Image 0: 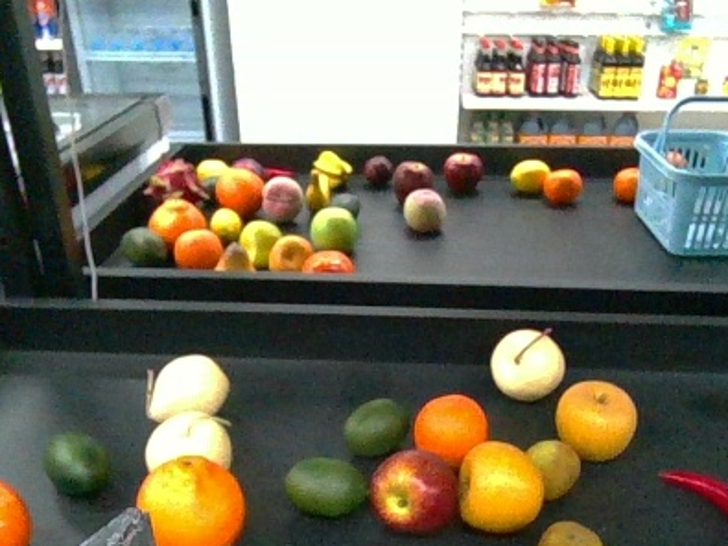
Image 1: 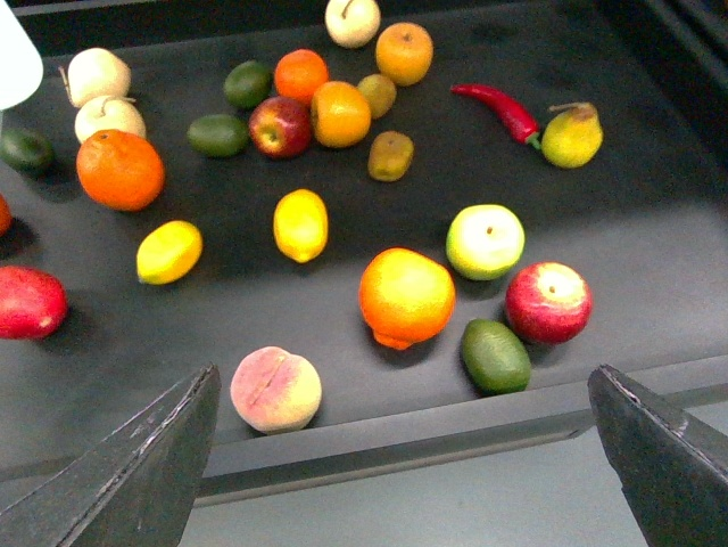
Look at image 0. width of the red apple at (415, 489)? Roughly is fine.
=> about 8 cm
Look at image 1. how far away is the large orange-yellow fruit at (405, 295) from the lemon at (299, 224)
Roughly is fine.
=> about 16 cm
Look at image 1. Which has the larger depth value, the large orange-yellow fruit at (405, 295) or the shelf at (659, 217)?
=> the shelf
